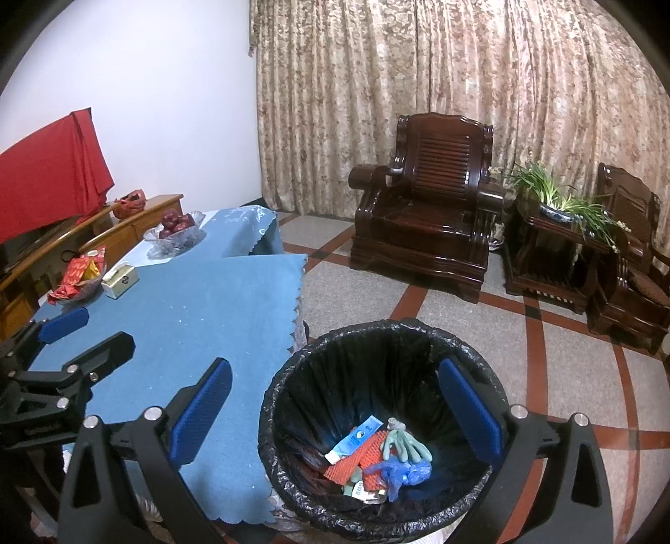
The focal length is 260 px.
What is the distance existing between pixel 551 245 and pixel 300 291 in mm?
2006

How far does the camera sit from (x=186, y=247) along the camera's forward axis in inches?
33.43

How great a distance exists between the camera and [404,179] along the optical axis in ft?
5.617

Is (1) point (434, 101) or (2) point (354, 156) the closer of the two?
(1) point (434, 101)

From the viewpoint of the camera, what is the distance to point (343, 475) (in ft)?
1.285

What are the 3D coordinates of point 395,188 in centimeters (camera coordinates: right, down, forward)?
(42.3, -67.8, 167.3)

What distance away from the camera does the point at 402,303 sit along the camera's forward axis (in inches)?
52.43

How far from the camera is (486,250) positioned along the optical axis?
1138mm

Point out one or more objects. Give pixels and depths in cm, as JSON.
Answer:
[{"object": "blue-white wrapper", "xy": [356, 437], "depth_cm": 46.1}, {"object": "crumpled blue bag", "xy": [398, 471], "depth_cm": 35.2}, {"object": "green glove", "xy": [404, 446], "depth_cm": 41.2}, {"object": "blue-clothed table", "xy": [201, 318], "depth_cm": 51.8}, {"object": "black liner", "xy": [293, 373], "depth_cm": 36.5}]

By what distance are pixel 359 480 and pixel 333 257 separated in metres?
1.518

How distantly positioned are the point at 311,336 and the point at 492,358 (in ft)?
2.762

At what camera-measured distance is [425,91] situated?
56.58 inches

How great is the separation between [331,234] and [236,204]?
1.142 meters

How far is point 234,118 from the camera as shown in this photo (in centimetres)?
206.4

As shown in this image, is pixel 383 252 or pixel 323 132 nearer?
pixel 383 252

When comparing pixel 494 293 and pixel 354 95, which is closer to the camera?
pixel 494 293

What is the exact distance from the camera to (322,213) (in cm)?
255.5

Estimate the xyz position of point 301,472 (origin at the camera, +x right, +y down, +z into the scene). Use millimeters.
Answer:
(-43, 239, 264)
